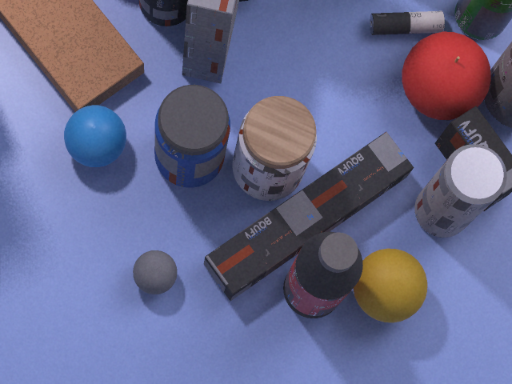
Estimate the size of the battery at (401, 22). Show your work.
Real size ≈ 7.3 cm
Edge pixels: (369, 24), (444, 21)
Size in the image = sqrt((444 - 369)^2 + (24 - 21)^2) = 75 px
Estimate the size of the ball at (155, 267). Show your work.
Real size ≈ 3.8 cm
Edge pixels: (155, 250), (155, 294)
Size in the image = 294 - 250 = 44 px
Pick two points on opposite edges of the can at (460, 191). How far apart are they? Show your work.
Real size ≈ 5.1 cm
Edge pixels: (438, 169), (481, 212)
Size in the image = sqrt((481 - 438)^2 + (212 - 169)^2) = 61 px
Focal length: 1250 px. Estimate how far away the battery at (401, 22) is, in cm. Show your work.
Distance = focal length * real size / size in the image = 1250 * 7.3 / 75 = 121.7 cm
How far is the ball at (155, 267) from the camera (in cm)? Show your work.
Distance = focal length * real size / size in the image = 1250 * 3.8 / 44 = 108.0 cm
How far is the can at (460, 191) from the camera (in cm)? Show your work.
Distance = focal length * real size / size in the image = 1250 * 5.1 / 61 = 104.5 cm
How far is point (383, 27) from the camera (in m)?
1.20
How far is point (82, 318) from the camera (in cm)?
112.3
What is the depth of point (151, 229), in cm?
115.0
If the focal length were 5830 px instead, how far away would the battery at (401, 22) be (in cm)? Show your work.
Distance = focal length * real size / size in the image = 5830 * 7.3 / 75 = 567.5 cm
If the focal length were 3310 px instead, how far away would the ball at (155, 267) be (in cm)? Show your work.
Distance = focal length * real size / size in the image = 3310 * 3.8 / 44 = 285.9 cm
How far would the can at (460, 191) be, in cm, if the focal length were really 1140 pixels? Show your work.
Distance = focal length * real size / size in the image = 1140 * 5.1 / 61 = 95.3 cm
